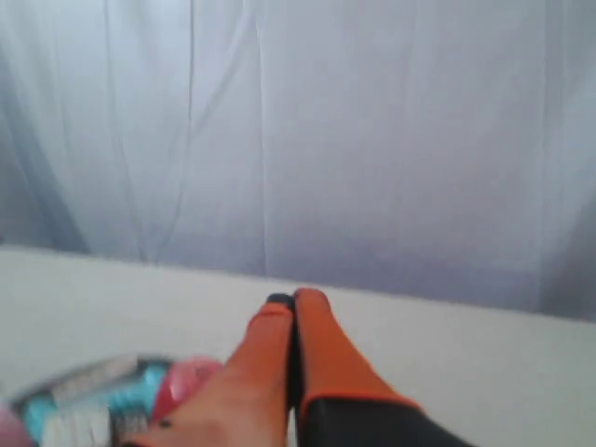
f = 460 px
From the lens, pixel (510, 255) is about 0.74 m away.
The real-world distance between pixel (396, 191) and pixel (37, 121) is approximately 0.72 m.
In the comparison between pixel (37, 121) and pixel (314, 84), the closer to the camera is pixel (314, 84).
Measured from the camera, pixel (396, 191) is 0.76 m away.
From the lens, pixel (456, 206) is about 0.74 m away.
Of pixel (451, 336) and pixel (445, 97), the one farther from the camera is pixel (445, 97).
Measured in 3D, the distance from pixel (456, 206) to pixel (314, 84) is 0.30 m.
